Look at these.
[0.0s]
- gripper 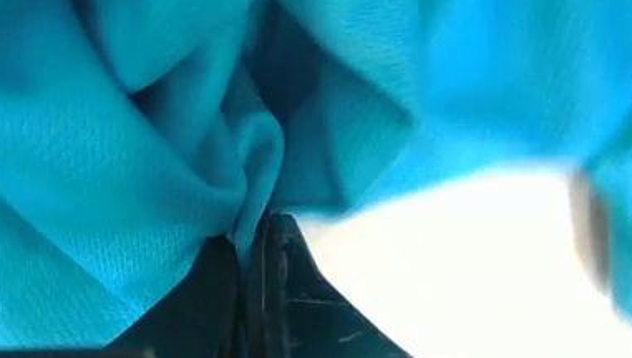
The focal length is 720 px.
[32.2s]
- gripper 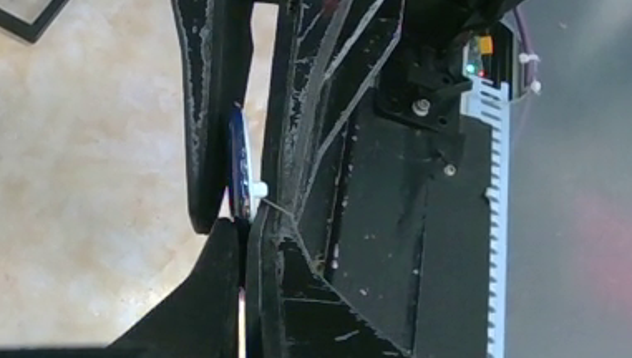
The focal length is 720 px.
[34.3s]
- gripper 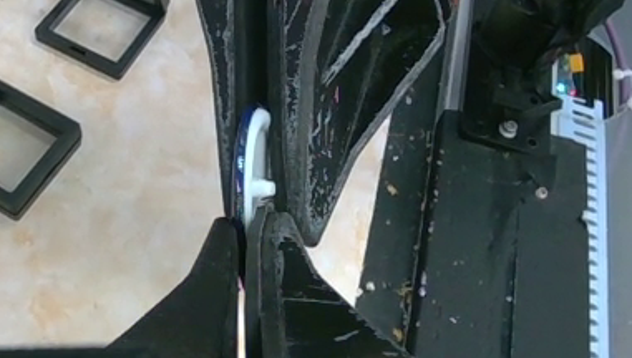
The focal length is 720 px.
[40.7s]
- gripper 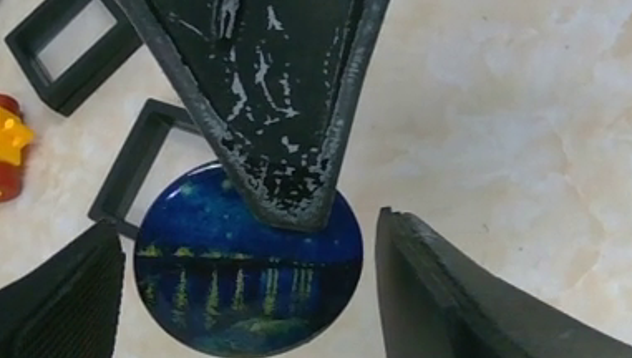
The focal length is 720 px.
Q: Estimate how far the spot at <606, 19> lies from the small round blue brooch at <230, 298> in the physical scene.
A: 23.8 centimetres
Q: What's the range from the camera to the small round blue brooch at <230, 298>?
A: 13.7 centimetres
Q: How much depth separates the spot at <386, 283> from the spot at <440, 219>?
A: 15.8 centimetres
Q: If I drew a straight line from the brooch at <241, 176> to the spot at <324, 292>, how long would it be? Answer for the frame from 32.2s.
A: 5.3 centimetres
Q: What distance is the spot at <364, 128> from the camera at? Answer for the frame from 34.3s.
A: 18.0 centimetres
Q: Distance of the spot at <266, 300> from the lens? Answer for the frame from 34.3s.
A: 10.0 centimetres
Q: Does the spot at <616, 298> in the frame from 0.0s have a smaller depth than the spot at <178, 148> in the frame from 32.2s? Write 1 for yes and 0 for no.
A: 1
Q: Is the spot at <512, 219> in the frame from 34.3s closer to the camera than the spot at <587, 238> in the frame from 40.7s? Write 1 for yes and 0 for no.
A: 0
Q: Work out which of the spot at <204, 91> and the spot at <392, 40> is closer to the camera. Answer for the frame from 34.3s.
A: the spot at <392, 40>
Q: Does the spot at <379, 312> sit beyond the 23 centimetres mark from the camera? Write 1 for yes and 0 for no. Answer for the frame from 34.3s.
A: 1
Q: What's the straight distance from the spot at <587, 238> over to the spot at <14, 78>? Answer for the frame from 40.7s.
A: 34.8 centimetres
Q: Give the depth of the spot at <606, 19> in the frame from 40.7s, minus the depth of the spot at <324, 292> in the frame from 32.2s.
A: 20.4 centimetres
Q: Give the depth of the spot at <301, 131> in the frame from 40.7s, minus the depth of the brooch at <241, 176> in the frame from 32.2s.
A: -3.1 centimetres
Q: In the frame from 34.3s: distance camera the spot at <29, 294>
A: 40.8 centimetres
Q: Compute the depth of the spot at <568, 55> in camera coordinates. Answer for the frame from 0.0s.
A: 15.3 centimetres
